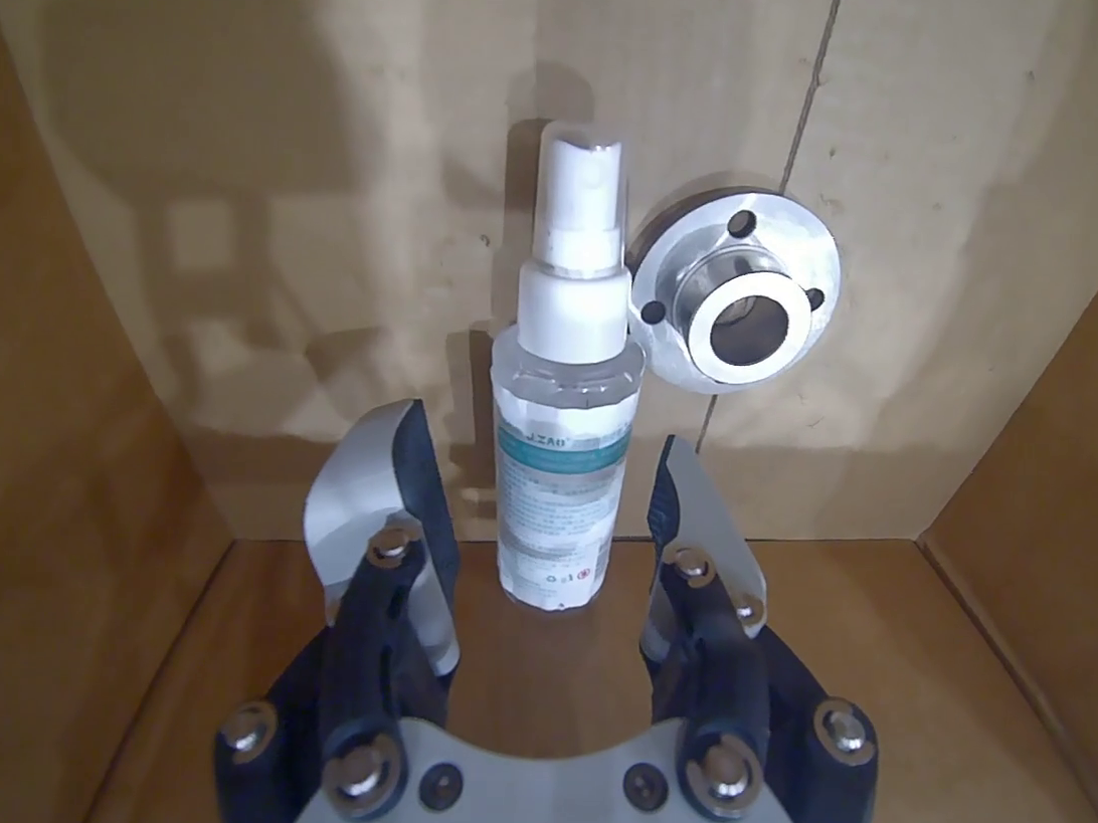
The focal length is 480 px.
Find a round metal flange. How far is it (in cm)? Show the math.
Location: (734, 293)
Edge pixels: (691, 209), (779, 372)
Apparent span = √((779 - 691)² + (372 - 209)²) = 185 px
Actual span ≈ 4.6 cm
Depth = focal length × actual span / apparent span = 480 × 4.6 / 185 = 11.9 cm
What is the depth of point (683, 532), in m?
0.102
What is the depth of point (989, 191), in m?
0.117
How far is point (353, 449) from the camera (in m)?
0.109
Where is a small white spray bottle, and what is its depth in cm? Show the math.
Location: (569, 364)
Edge pixels: (493, 354), (640, 381)
Apparent span = √((640 - 493)² + (381 - 354)²) = 149 px
Actual span ≈ 3.7 cm
Depth = focal length × actual span / apparent span = 480 × 3.7 / 149 = 11.9 cm
